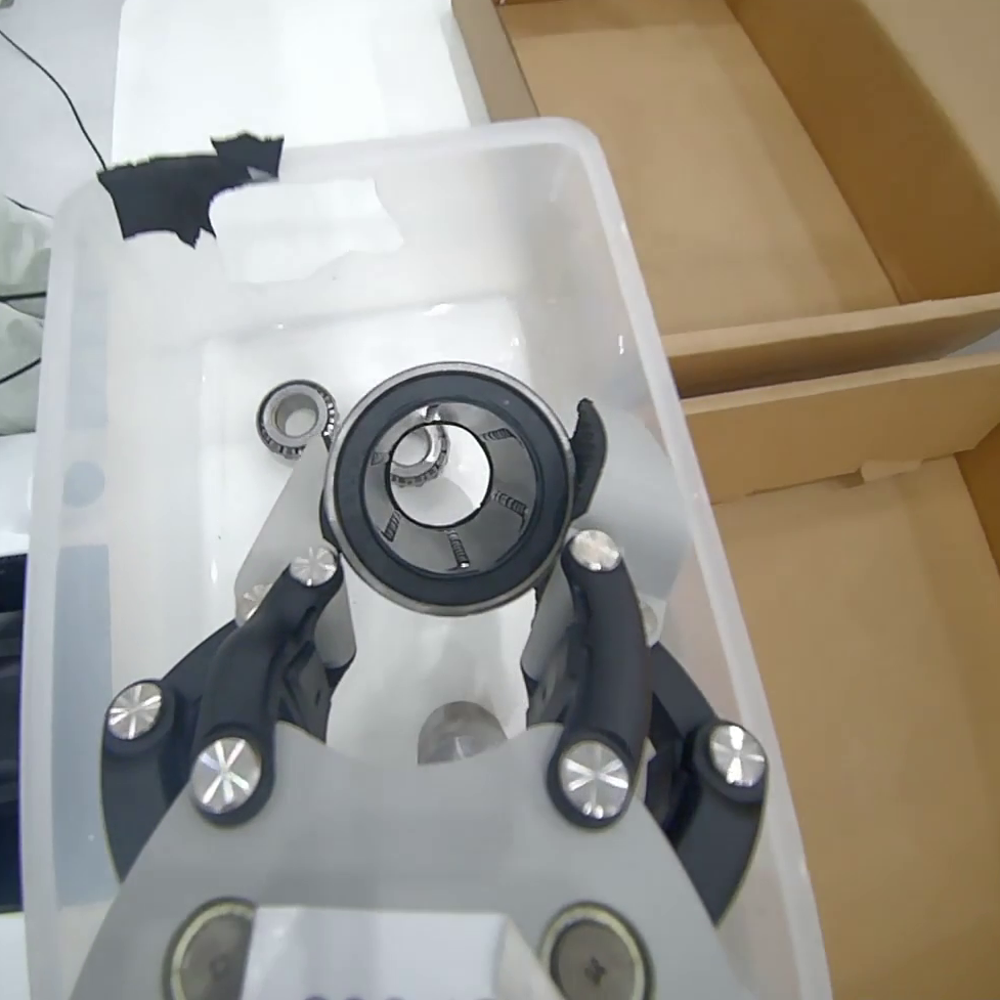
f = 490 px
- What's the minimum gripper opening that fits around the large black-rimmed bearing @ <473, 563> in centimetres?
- Around 5.1 centimetres.
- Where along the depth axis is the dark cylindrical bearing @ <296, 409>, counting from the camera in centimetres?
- Around 23.7 centimetres.
